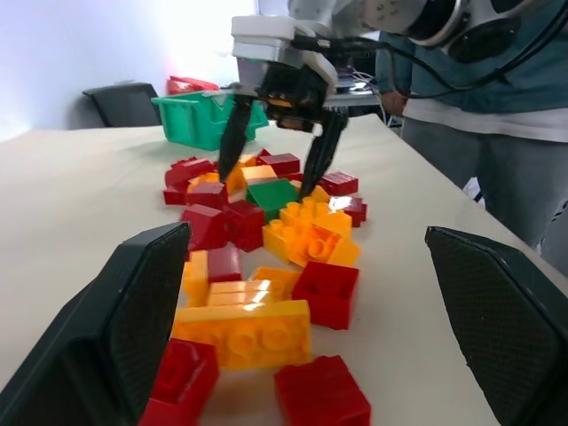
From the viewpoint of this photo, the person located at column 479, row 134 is 88.9 centimetres away.
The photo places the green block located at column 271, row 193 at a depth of 30.6 centimetres.
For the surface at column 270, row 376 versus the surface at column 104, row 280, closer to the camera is the surface at column 104, row 280.
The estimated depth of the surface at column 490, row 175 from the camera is 91.8 centimetres.
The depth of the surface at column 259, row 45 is 23.2 centimetres.
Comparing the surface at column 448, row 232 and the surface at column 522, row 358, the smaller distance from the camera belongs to the surface at column 522, row 358.
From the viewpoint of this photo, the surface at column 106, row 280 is 6.6 centimetres away.
